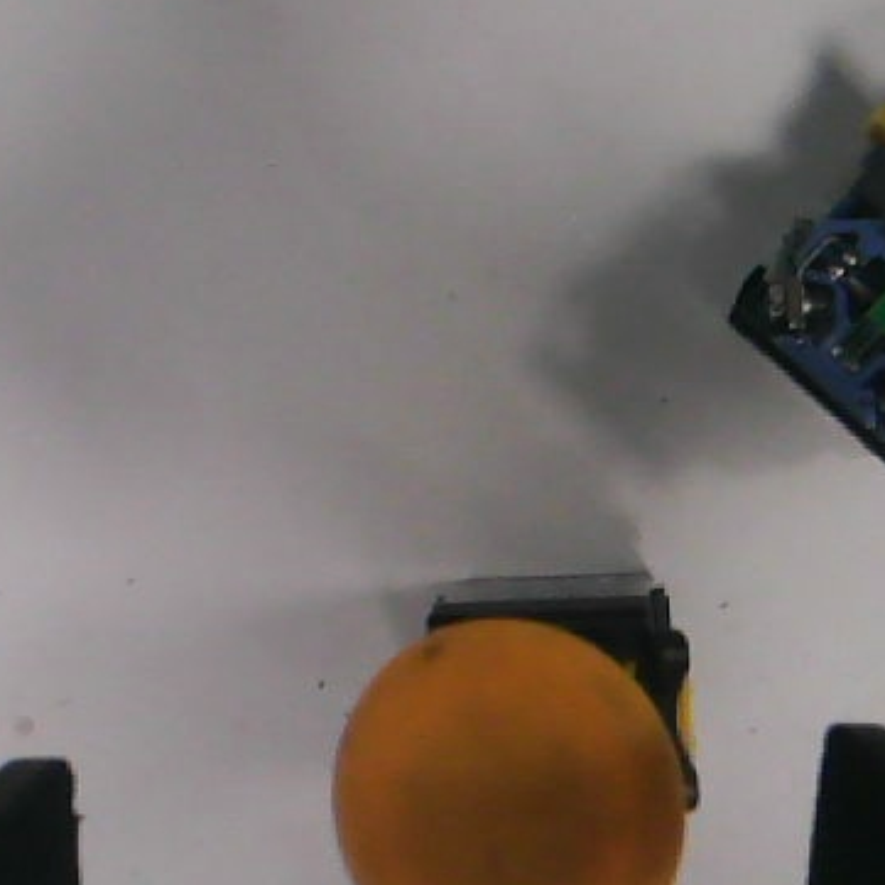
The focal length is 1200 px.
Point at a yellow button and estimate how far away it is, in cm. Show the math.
Position in the image: (508, 768)
Edge pixels: (337, 804), (682, 804)
Size in pixels = 682 - 337 = 345 px
Physical size ~ 3.9 cm
Depth = focal length * physical size / size in pixels = 1200 * 3.9 / 345 = 13.6 cm
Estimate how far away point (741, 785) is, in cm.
20.3
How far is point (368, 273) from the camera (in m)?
0.207
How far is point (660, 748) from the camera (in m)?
0.134
